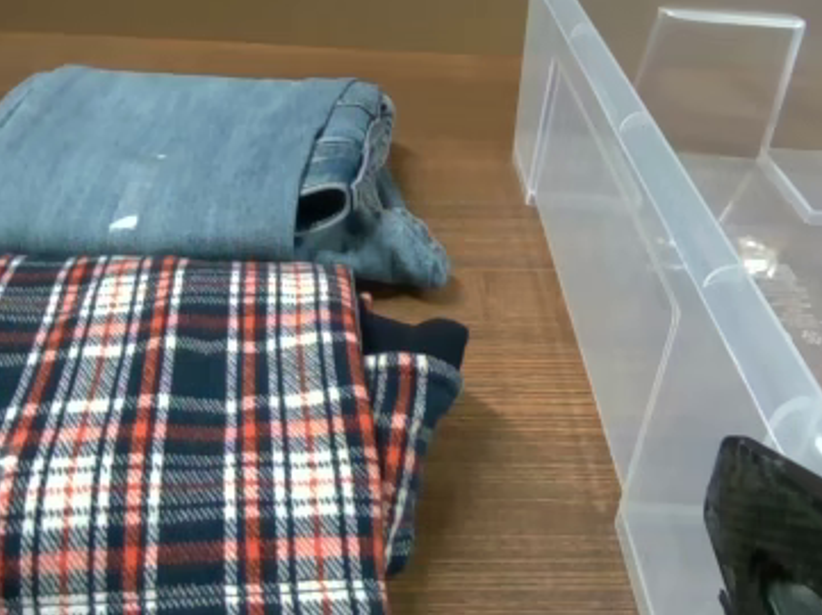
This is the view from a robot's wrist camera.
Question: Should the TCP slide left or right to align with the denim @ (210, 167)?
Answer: Left.

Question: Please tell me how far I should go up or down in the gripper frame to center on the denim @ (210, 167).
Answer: Down by 6.8 cm.

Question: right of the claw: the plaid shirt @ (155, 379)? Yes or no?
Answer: No.

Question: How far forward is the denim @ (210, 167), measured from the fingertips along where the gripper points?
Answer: Roughly 26.5 cm.

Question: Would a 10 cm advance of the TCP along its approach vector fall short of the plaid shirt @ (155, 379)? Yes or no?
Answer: Yes.

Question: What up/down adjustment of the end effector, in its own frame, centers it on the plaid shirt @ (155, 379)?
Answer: Down by 9.2 cm.

